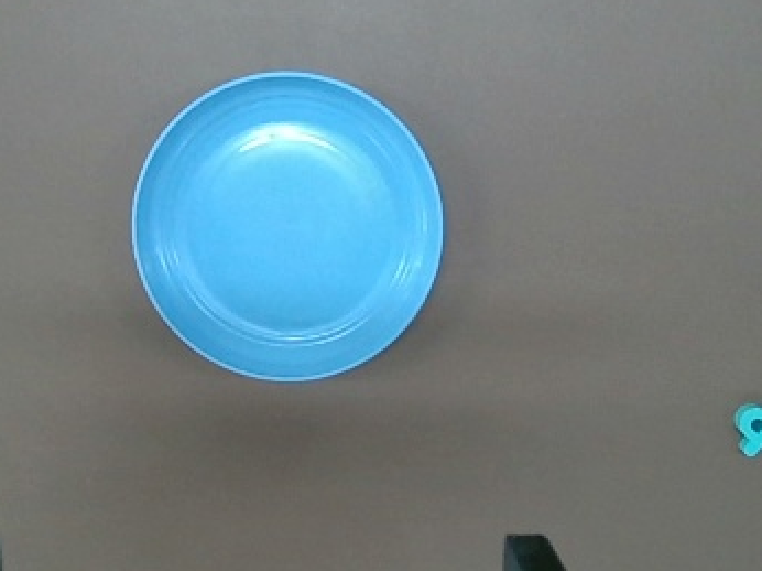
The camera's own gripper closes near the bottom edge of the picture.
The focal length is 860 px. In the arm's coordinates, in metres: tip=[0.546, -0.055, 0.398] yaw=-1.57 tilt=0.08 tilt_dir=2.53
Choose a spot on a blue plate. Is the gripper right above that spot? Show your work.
Blue plate: pixel (287, 228)
Spot straight below the gripper: (320, 232)
Gap right in the image ≈ -0.021 m
Gap up in the image ≈ 0.004 m
Image right, in the arm's axes = (cos(yaw), sin(yaw)) = (cos(-1.57), sin(-1.57)) = (0.001, -1.000)
Image up, in the arm's axes = (-sin(yaw), cos(yaw)) = (1.000, 0.001)
Move = gap right × image right + gap up × image up = -0.021 × (0.001, -1.000) + 0.004 × (1.000, 0.001) = (0.004, 0.021) m
Target = tip + move = (0.546, -0.055) + (0.004, 0.021) = (0.550, -0.034) m
Length of the move = √(0.004² + 0.021²) = 0.021 m
Lined up (within 0.02 m)? 0.021 ≥ 0.02, so no
